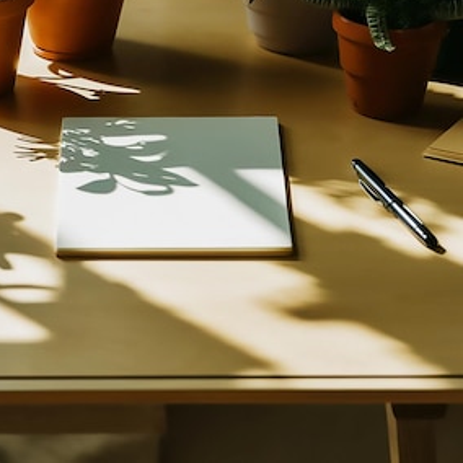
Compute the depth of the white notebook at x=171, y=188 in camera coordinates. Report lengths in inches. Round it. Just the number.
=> 60
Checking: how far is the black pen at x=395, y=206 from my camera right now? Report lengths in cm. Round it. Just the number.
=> 151
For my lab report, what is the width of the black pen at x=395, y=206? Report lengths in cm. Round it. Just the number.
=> 1
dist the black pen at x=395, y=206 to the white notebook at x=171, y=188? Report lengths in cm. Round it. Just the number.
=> 16
